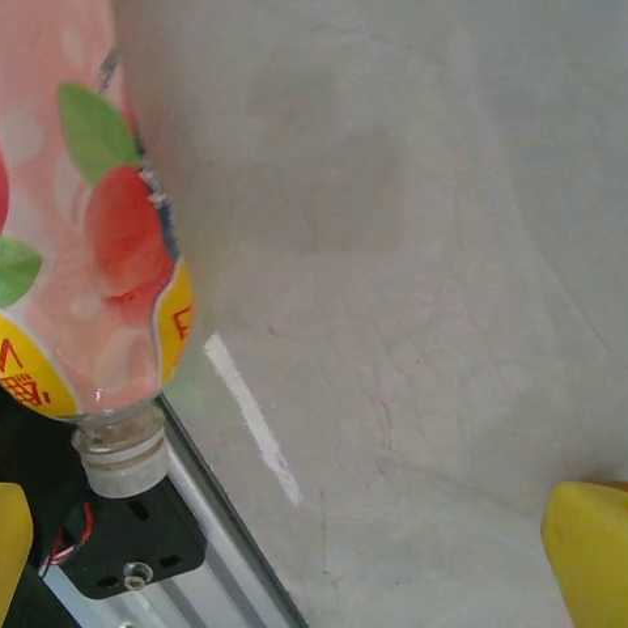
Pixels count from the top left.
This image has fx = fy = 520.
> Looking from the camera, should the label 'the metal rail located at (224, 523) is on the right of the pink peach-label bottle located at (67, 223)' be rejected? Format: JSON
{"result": "no"}
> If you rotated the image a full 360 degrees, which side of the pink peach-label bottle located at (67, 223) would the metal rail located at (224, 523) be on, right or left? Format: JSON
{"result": "right"}
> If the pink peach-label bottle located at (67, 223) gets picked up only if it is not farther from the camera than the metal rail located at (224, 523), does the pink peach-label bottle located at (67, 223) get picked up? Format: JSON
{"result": "yes"}
